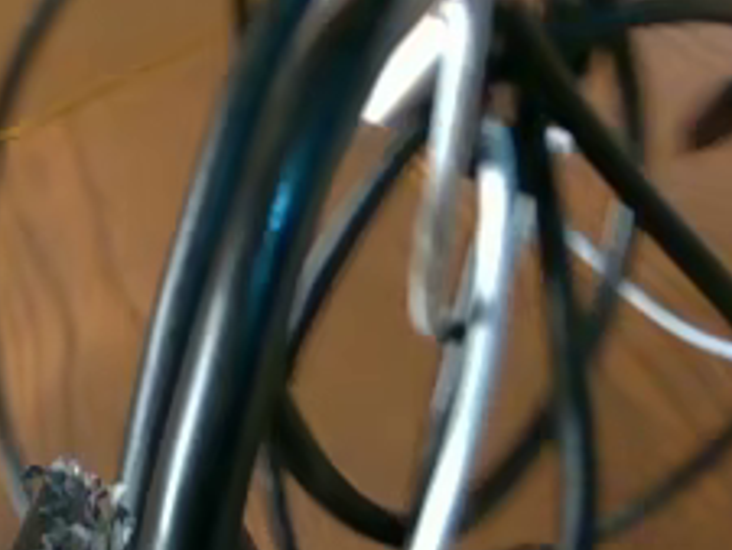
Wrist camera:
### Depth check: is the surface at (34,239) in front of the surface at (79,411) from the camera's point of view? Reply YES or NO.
NO.

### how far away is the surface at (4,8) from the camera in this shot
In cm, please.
Approximately 91.1 centimetres.

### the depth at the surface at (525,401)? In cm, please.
Approximately 52.4 centimetres.

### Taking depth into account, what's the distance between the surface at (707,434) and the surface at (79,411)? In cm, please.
Approximately 33.6 centimetres.

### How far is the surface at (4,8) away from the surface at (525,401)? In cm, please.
Approximately 63.0 centimetres.

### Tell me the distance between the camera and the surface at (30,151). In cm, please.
Approximately 92.8 centimetres.

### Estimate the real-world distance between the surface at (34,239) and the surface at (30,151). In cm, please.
Approximately 15.8 centimetres.

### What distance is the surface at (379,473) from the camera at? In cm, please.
Approximately 52.1 centimetres.

